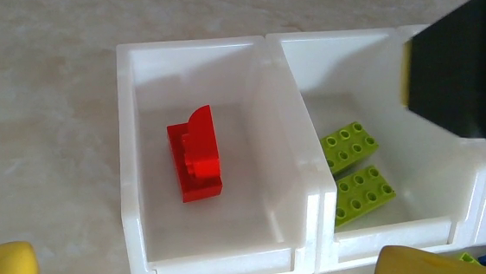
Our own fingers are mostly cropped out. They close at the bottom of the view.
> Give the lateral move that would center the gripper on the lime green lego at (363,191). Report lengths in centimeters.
right: 12.7
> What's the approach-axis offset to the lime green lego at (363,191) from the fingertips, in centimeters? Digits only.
15.8
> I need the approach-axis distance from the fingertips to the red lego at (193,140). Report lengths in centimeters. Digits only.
15.5
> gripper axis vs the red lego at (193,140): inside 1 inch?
No.
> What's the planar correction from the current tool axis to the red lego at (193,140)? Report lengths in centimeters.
left: 1.0, down: 4.0
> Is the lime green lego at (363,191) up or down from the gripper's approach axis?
down
